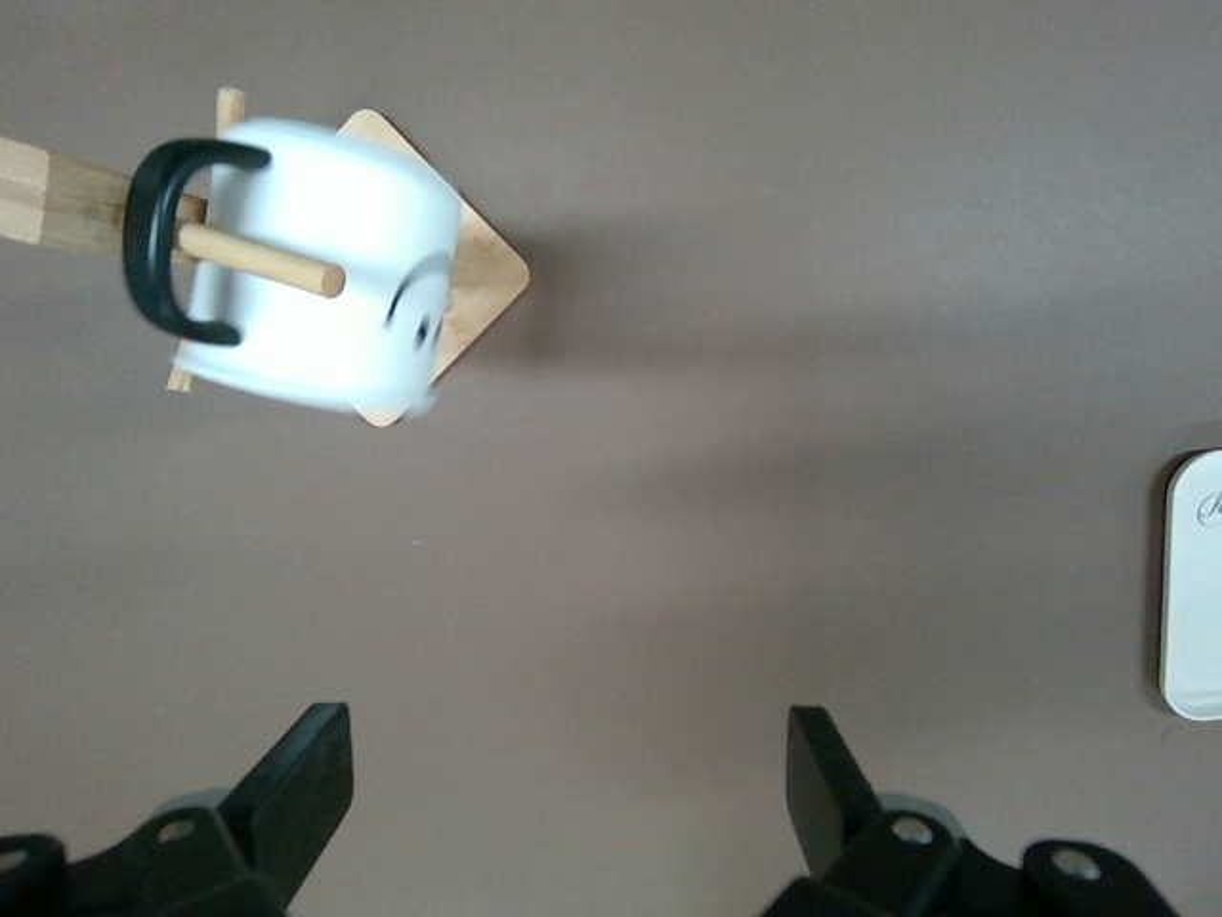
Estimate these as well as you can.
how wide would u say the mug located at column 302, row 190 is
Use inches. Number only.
4.0

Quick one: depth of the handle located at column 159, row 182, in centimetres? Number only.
21.3

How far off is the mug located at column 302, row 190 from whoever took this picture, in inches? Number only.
9.1

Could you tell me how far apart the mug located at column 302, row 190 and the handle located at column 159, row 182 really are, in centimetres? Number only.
3.9

